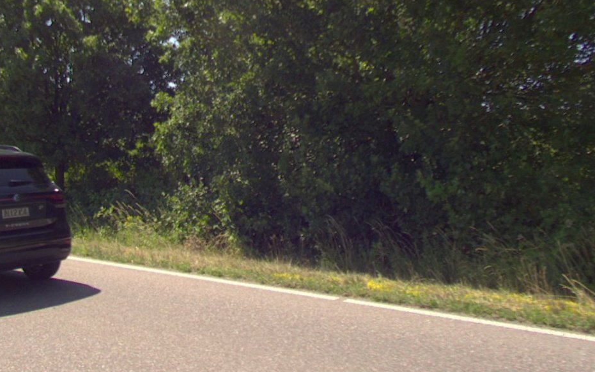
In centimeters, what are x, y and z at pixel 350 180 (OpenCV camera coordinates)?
(77, -9, 997)

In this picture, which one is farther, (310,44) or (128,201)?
(310,44)

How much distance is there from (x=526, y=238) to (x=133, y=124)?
933 centimetres

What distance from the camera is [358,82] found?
10.3 meters

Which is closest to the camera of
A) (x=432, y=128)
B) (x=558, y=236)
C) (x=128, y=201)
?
(x=128, y=201)

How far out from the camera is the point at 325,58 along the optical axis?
9908 mm

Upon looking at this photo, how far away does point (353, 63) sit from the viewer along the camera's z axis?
10316 mm

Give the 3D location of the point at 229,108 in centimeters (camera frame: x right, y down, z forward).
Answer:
(-125, -137, 1154)

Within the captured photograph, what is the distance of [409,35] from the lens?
9.24 meters

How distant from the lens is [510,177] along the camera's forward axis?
371 inches

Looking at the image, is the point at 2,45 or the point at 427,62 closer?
the point at 427,62

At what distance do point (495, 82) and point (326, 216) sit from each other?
9.87 ft

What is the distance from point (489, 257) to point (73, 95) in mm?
11764

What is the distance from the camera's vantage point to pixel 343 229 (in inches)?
396

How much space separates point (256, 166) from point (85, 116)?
725 centimetres

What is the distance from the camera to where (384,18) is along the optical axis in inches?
361

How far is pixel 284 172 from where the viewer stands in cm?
1068

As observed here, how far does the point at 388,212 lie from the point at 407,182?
2.33 feet

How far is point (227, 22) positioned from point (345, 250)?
4791 millimetres

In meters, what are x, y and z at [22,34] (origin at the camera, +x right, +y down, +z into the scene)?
(-6.33, -3.42, 13.80)

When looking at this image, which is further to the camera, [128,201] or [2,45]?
[2,45]

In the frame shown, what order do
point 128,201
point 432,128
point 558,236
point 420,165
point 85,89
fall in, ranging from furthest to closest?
1. point 85,89
2. point 420,165
3. point 432,128
4. point 558,236
5. point 128,201

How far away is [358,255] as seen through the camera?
11.6 meters
